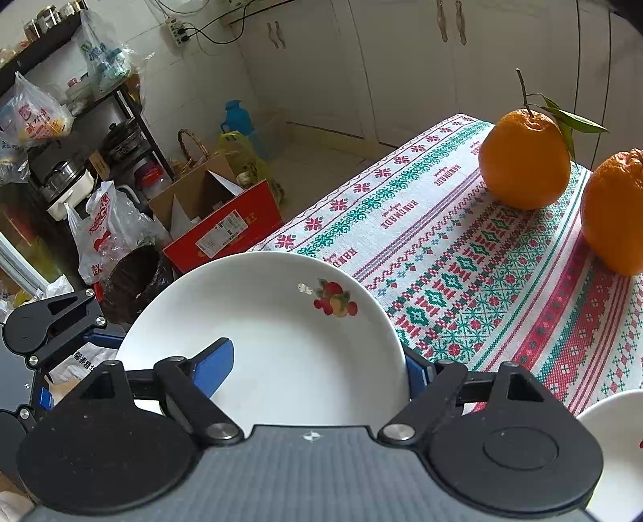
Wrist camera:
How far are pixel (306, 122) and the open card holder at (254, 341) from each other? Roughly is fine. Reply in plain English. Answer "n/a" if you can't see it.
n/a
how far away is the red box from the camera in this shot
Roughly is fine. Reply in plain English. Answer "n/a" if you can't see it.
Its depth is about 72 cm.
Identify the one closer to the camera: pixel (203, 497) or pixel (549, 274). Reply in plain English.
pixel (203, 497)
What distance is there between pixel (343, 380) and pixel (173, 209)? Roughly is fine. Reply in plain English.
Around 91 cm.
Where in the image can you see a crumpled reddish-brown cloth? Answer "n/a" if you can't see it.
n/a
